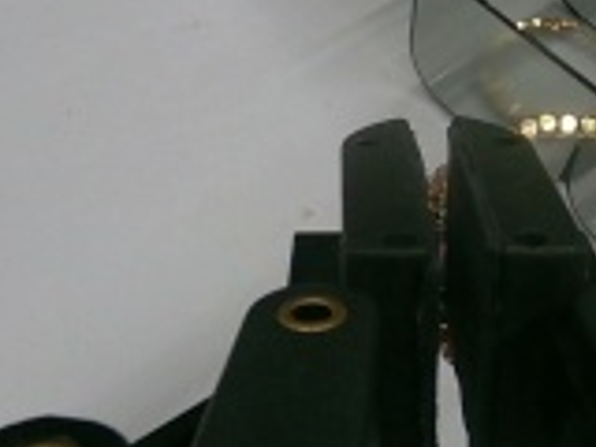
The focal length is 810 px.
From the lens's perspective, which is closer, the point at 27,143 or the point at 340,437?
the point at 340,437

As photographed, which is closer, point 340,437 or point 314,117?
point 340,437

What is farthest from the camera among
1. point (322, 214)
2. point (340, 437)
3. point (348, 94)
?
point (348, 94)

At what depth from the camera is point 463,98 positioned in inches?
8.77

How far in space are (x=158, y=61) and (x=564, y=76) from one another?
0.124m

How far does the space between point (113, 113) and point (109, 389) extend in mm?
84

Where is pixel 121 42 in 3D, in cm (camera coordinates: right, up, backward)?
(-5.3, 5.5, -25.4)

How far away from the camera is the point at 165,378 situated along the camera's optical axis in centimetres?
19.3

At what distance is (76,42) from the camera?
0.255 meters

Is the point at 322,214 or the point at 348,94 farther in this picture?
the point at 348,94

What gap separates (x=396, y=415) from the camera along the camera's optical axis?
0.089m

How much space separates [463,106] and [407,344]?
151mm

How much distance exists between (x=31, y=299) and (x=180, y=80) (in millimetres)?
79

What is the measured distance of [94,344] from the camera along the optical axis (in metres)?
0.198

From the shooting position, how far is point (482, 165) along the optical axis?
95mm

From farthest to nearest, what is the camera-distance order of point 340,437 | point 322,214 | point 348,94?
point 348,94, point 322,214, point 340,437

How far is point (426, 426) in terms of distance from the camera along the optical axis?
0.294 ft

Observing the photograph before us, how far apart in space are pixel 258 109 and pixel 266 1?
0.046m

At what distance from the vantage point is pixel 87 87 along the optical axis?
0.244m

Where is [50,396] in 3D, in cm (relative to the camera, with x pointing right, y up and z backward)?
(-5.6, -4.0, -19.2)

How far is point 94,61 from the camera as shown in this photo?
250mm

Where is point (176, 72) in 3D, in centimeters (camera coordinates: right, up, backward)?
(-3.5, 4.5, -24.6)
